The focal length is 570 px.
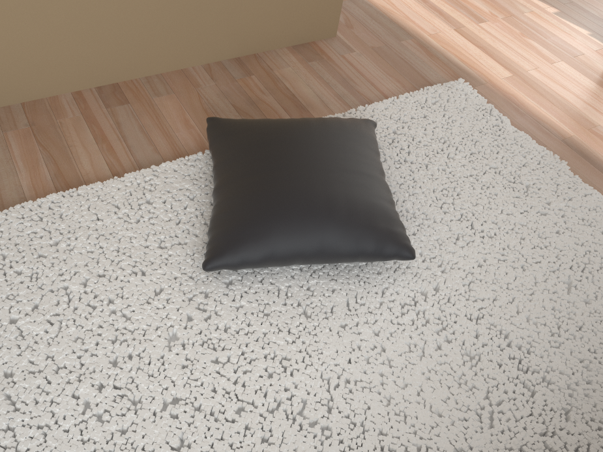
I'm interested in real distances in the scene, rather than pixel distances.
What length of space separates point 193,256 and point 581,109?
1798 mm

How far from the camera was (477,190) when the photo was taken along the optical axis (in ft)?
6.40

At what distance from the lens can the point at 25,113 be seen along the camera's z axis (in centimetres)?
196

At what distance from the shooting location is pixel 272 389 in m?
1.40

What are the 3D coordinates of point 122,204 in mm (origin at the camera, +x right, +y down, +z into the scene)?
(-530, -66, 1704)

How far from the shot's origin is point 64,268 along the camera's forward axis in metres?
1.54

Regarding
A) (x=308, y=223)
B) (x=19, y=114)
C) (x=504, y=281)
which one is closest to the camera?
(x=308, y=223)

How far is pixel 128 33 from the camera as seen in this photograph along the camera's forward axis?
201cm

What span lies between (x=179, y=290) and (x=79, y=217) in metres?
0.38

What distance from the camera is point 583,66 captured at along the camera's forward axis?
8.75ft

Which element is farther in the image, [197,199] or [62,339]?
[197,199]

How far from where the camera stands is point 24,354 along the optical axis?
1.38m

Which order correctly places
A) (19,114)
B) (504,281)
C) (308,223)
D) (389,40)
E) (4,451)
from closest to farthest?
(4,451) < (308,223) < (504,281) < (19,114) < (389,40)

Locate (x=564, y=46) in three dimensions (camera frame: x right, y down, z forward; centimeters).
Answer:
(131, -89, 278)

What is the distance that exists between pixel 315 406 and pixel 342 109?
1.20 metres

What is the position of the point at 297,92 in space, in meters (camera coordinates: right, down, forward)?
(-0.02, -0.53, 2.24)

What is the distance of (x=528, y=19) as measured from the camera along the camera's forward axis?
2.93m

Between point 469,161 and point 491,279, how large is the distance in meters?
0.52

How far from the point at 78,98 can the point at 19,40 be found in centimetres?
29

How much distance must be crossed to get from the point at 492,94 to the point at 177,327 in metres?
1.68

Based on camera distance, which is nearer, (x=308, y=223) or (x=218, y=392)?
(x=218, y=392)

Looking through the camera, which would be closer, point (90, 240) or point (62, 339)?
point (62, 339)

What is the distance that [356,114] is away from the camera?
84.1 inches
